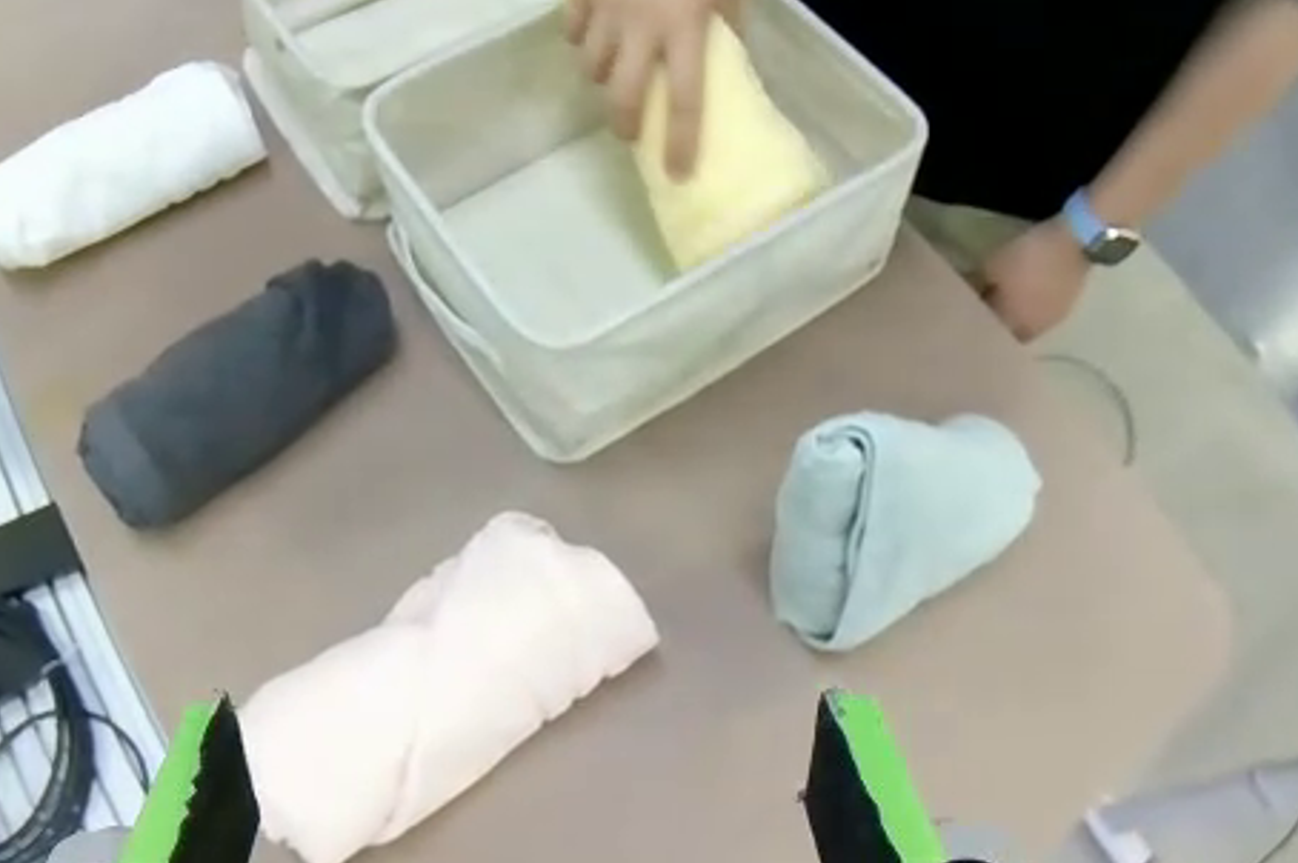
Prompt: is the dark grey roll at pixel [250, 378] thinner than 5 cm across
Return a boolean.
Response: False

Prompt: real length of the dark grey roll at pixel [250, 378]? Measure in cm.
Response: 20.9 cm, roughly.

